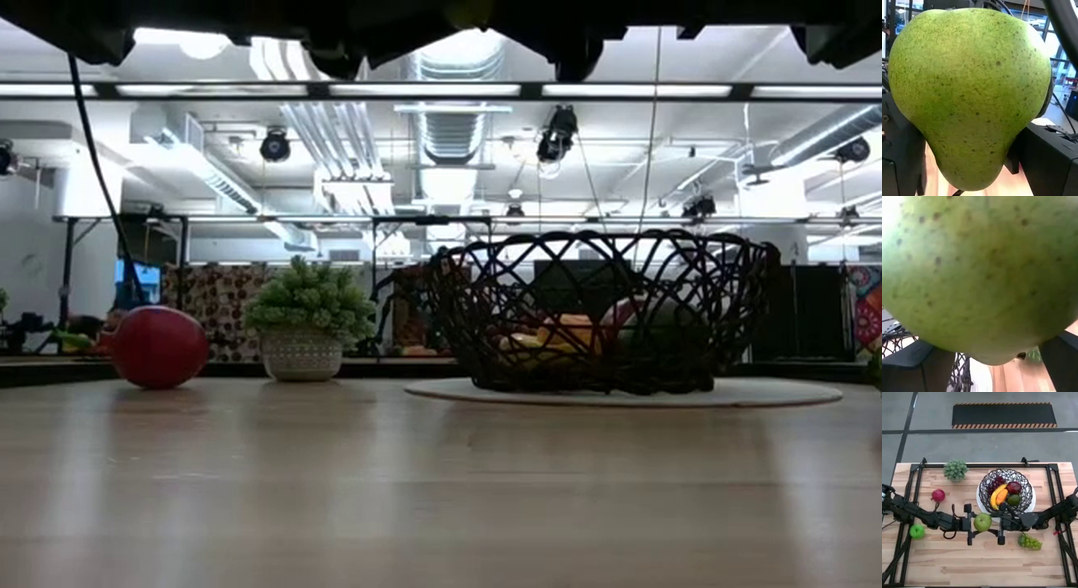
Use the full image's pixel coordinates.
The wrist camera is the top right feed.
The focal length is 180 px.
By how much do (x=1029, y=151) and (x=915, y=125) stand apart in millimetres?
57

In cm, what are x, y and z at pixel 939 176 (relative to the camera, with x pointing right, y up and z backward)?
(-9.1, -17.4, -38.6)

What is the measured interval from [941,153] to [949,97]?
0.037 m

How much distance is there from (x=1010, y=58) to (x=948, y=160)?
0.200 feet

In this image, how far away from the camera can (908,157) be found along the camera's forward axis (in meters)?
0.071

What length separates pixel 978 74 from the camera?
0.223 ft

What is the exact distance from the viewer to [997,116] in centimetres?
7.6

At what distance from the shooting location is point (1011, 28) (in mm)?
73

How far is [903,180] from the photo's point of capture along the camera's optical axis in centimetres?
6.8

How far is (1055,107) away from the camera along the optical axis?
389.6 cm

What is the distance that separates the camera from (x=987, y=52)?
0.222 ft

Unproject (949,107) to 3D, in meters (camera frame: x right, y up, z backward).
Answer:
(-0.013, -0.004, -0.073)

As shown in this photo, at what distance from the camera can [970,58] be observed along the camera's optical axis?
6.7 cm

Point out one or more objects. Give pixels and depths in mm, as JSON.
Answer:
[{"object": "pear", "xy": [969, 87], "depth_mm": 69}]

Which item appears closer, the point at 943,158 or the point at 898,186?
the point at 898,186

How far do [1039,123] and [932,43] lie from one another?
73.4 centimetres

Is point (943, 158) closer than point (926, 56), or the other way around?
point (926, 56)
